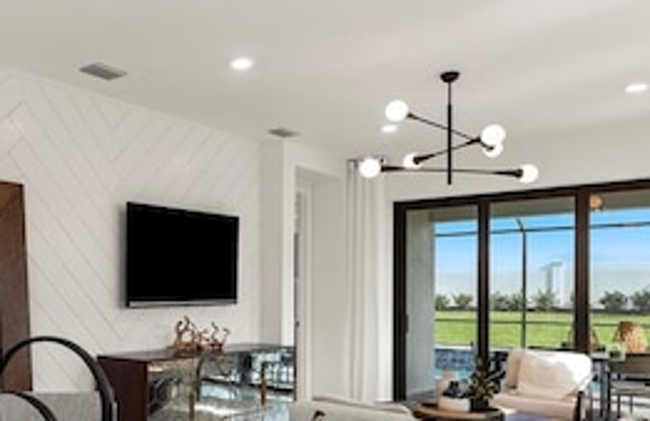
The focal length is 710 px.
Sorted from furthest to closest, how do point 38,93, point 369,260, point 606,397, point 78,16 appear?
point 369,260, point 606,397, point 38,93, point 78,16

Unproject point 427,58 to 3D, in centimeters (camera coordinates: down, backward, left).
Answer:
(-88, -461, -54)

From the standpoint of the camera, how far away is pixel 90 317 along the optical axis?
4.69m

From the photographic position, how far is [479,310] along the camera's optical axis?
764cm

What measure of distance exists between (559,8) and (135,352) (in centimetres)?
334

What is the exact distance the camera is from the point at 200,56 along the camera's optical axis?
14.1 feet

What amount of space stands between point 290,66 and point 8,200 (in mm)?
1933

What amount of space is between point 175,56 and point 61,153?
1.05 meters

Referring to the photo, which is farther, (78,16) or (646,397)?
(646,397)

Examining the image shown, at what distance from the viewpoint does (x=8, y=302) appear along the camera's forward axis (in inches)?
154

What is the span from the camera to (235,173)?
638cm

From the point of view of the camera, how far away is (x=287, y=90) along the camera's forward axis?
517 cm

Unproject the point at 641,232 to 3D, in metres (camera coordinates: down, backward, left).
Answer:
(0.25, -7.07, -2.62)

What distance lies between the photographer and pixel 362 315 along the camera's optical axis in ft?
25.4

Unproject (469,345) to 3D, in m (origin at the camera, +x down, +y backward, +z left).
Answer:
(1.41, -7.70, -1.39)

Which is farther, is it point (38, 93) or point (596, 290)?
point (596, 290)

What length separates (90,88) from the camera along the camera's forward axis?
4.77m

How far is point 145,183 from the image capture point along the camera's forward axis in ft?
17.4

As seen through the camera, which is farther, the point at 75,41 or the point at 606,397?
the point at 606,397

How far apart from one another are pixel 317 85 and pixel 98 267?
6.43ft

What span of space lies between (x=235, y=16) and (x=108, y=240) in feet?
6.49

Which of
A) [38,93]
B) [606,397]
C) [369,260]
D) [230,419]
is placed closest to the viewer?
[38,93]

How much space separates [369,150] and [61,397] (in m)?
5.19
